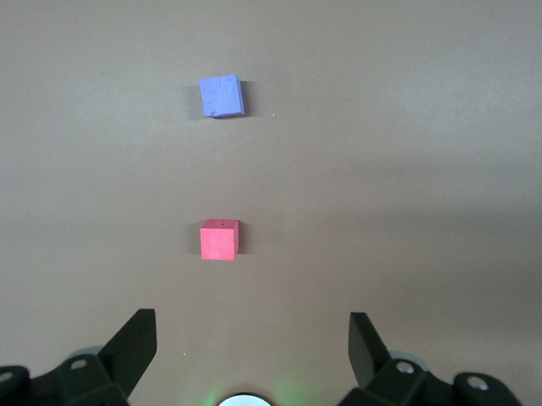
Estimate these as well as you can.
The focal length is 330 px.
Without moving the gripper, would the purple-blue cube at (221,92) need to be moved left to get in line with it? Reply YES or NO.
NO

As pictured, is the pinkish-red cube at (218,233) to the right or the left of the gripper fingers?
left

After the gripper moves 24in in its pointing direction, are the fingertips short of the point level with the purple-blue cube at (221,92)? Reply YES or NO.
NO

